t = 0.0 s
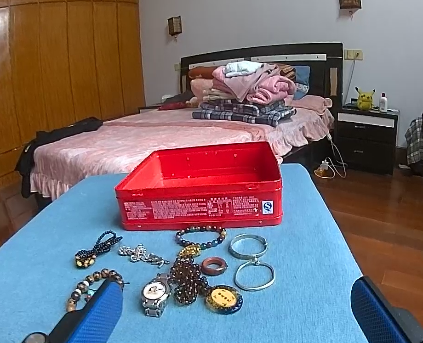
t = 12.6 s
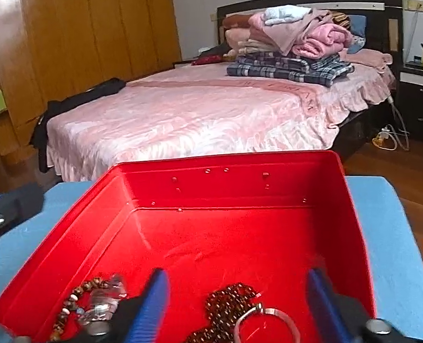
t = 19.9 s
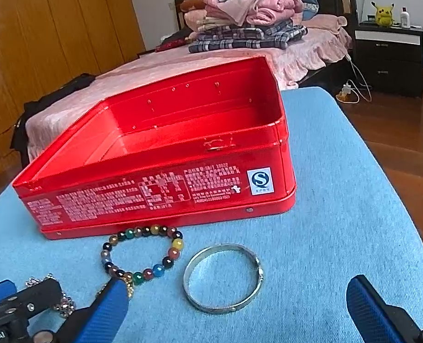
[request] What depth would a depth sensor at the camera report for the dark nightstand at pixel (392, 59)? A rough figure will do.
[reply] 145 cm.
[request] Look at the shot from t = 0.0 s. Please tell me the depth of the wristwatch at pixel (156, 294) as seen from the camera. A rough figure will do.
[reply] 25 cm.
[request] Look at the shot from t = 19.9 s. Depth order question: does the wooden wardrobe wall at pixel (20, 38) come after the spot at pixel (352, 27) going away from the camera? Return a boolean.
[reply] True
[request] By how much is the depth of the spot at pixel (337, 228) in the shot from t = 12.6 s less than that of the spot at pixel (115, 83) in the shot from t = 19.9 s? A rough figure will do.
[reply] 111 cm.
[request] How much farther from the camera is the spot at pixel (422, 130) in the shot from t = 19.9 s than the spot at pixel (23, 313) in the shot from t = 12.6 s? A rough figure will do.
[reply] 97 cm.
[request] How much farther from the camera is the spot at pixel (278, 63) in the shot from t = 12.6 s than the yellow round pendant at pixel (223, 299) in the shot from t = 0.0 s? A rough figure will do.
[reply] 98 cm.
